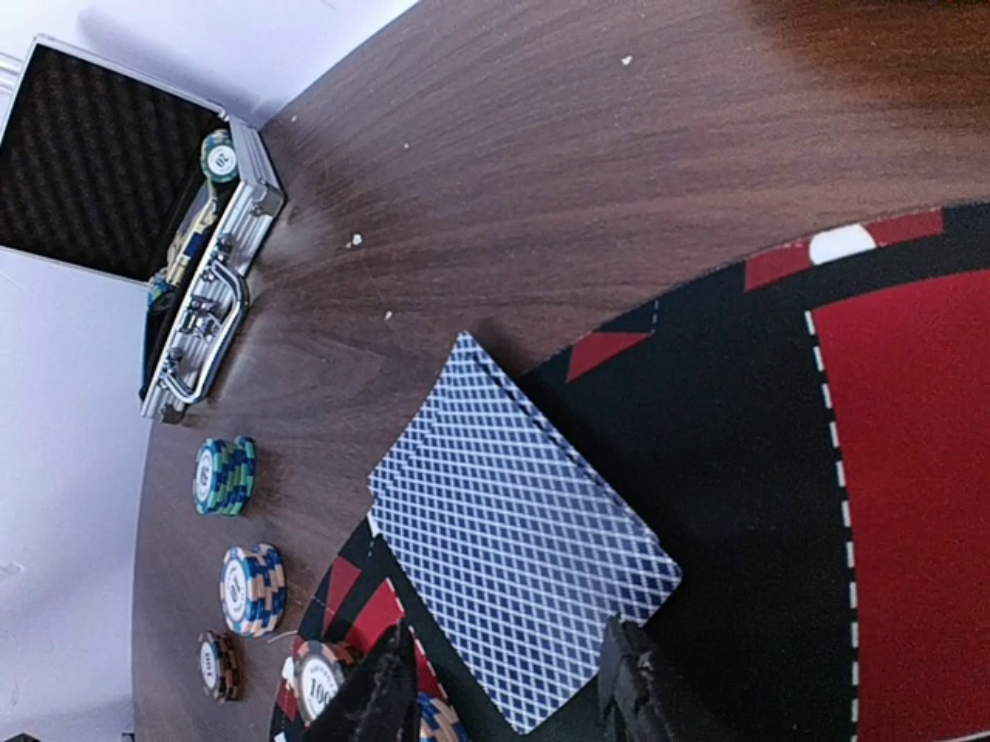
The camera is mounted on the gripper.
forward reach from the gripper tips to the blue checked card - 3.1 cm
